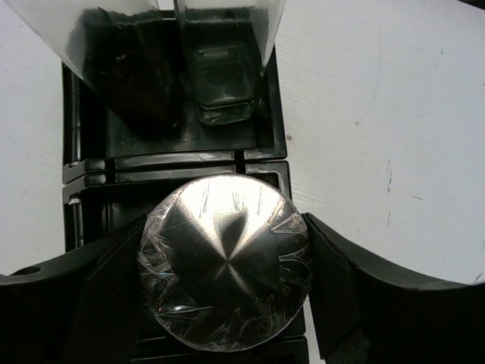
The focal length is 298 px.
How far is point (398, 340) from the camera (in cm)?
6.2
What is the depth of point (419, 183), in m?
0.300
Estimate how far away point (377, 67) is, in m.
0.313
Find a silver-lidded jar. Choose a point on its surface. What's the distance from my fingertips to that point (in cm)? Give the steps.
Where the fingertips would meet: pixel (229, 219), depth ≈ 14.9 cm
Silver-lidded jar: pixel (224, 265), depth ≈ 11.0 cm
Forward = object depth - fingertip depth = 11.0 - 14.9 = -3.9 cm
Right of the fingertips ≈ -0.1 cm
Down from the fingertips ≈ 1.3 cm
Distance = √(forward² + right² + down²) = √((-3.9)² + (-0.1)² + 1.3²) = 4.1 cm
